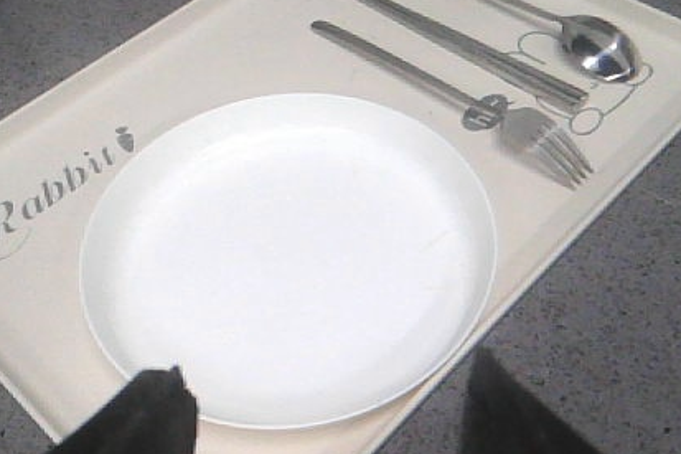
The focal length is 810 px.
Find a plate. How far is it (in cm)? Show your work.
Pixel: (291, 250)
Endpoints: (81, 261), (495, 261)
Apparent size = 495 - 81 = 414 px
Actual size ≈ 18.1 cm
Depth = focal length * actual size / apparent size = 810 * 18.1 / 414 = 35.4 cm
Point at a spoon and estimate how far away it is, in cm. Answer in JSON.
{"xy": [602, 52], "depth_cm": 43.9}
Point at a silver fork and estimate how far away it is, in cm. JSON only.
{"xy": [530, 126], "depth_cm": 41.8}
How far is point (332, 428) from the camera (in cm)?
32.0
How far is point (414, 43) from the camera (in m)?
0.464
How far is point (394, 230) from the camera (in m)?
0.378
